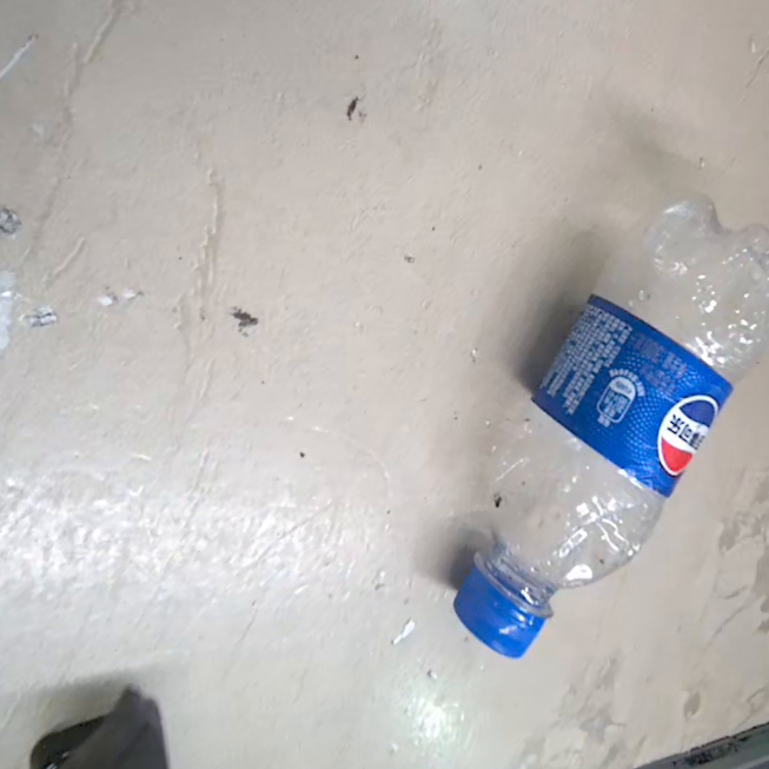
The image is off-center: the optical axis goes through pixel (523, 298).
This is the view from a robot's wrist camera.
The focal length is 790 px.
pos of the blue label relative to cam, x right, y down, z forward, in inches
1.9, 1.3, 9.8
